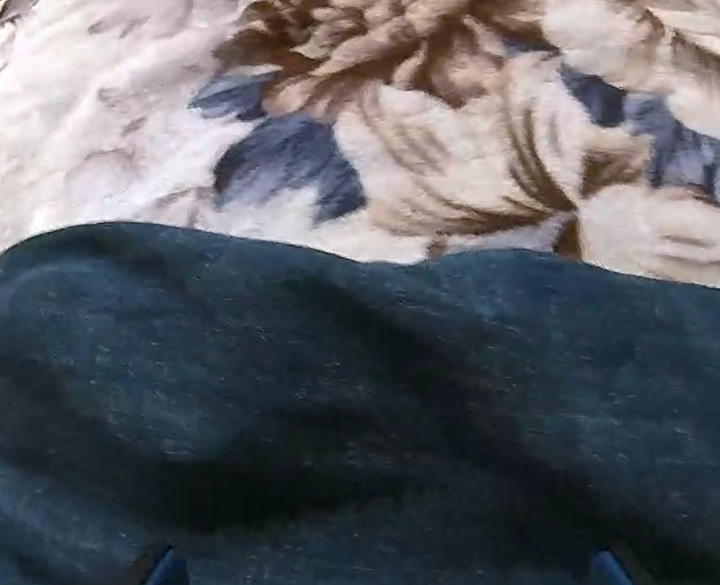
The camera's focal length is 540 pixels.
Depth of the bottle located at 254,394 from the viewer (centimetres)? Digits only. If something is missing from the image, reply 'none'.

none

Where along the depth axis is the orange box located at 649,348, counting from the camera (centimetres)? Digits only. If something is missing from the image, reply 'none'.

none

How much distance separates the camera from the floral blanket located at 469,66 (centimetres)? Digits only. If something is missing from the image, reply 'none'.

20.5

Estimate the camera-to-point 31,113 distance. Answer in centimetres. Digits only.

25.0

